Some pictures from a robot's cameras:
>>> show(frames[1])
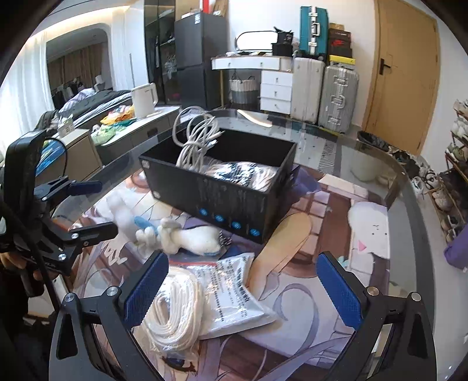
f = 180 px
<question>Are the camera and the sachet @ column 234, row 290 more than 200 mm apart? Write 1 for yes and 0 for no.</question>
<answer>0</answer>
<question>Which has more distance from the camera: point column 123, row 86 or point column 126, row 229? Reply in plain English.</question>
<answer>Looks like point column 123, row 86.</answer>
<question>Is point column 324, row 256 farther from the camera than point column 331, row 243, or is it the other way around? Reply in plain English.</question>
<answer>Point column 331, row 243 is the more distant one.</answer>
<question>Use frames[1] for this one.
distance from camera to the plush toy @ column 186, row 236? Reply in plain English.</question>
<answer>It's about 179 mm away.</answer>
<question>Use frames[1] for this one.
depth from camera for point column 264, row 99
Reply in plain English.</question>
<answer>Approximately 1751 mm.</answer>
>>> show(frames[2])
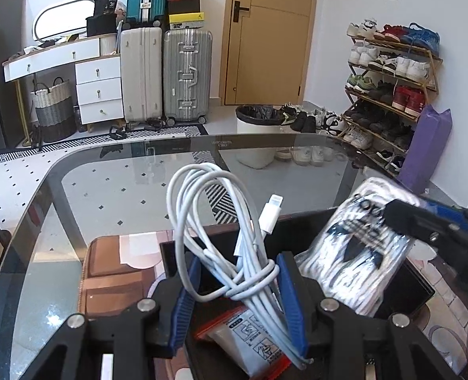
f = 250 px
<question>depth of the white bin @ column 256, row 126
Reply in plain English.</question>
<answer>About 1139 mm from the camera.</answer>
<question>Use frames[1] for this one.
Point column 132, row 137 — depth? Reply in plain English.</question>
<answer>806 mm or so.</answer>
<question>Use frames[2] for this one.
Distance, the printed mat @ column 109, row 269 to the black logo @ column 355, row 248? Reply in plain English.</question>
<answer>roughly 225 mm</answer>
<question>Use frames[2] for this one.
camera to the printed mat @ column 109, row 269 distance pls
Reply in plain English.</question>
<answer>About 217 mm from the camera.</answer>
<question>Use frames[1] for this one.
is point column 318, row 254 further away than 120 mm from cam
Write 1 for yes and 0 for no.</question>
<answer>1</answer>
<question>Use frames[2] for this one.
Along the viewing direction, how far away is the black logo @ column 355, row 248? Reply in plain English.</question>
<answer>That's 142 mm.</answer>
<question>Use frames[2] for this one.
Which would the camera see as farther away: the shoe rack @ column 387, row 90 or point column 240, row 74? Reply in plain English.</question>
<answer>Point column 240, row 74 is the more distant one.</answer>
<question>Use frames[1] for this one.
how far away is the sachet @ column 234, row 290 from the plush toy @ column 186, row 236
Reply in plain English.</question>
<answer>It comes to 72 mm.</answer>
